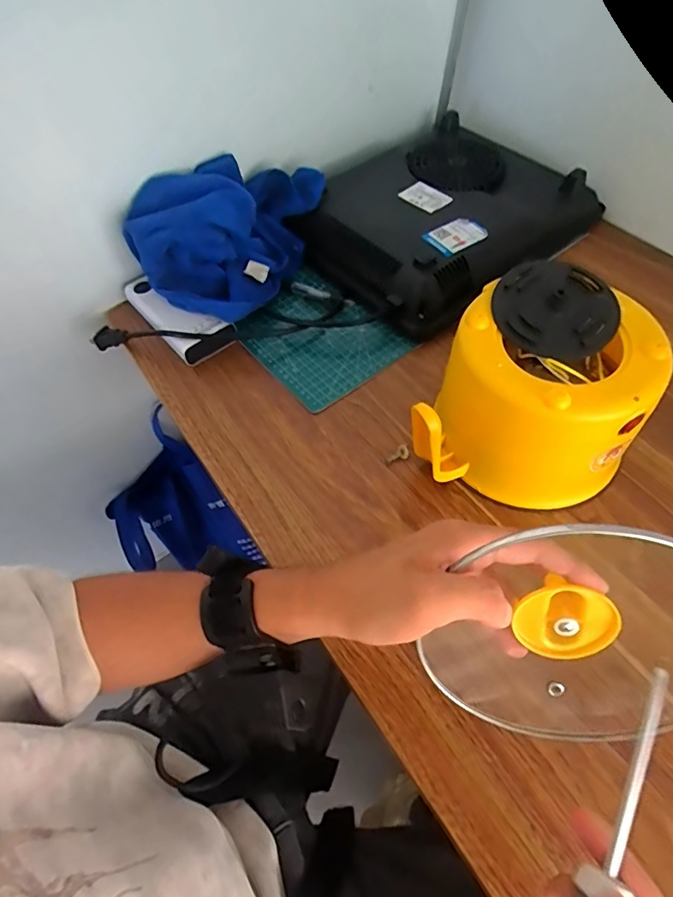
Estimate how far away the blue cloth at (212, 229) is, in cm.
57.1
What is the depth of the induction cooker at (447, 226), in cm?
61.4
